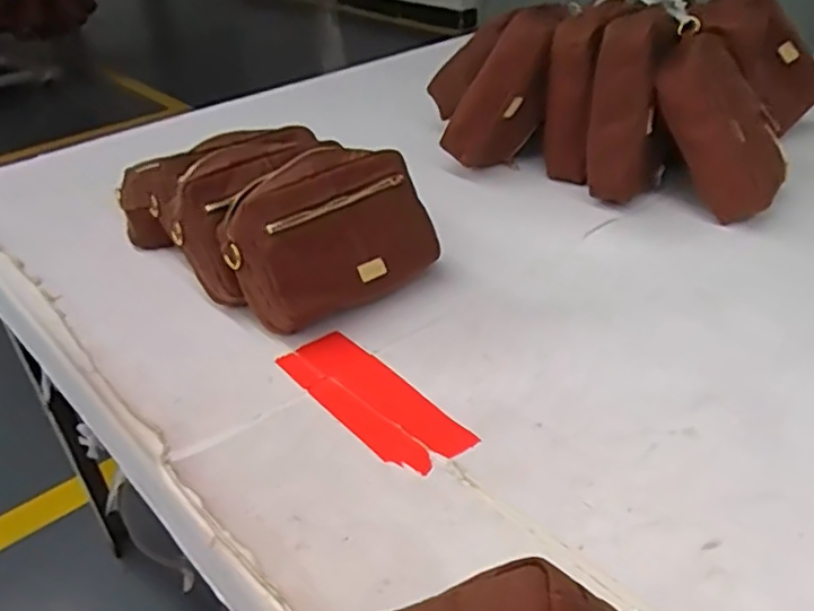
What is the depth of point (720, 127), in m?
0.728
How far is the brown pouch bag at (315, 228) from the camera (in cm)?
63.5
